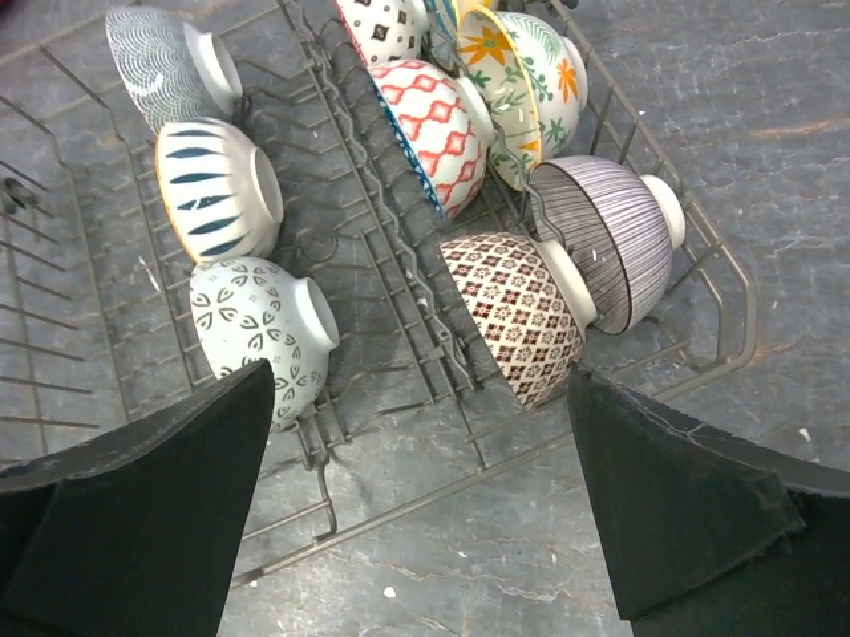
Query: Camera-to-brown patterned bowl at column 533, row 315 range? (Unit: cm)
Result: 26.4
Query: Camera-to-yellow-rimmed bowl at column 526, row 69 range? (Unit: cm)
Result: 28.9
Query: Camera-to-grey patterned bowl at column 620, row 219 range? (Unit: cm)
Result: 25.9
Query: Does the grey patterned bowl at column 620, row 219 lie left or right of the jaws?
Result: right
Query: So if I just push forward from here, do I pass within 3.4 centimeters of the yellow-rimmed bowl at column 526, row 69? Yes or no?
Result: No.
Query: Which way should I jog the tool to line it up with the brown patterned bowl at column 533, row 315, left or right?
Result: right
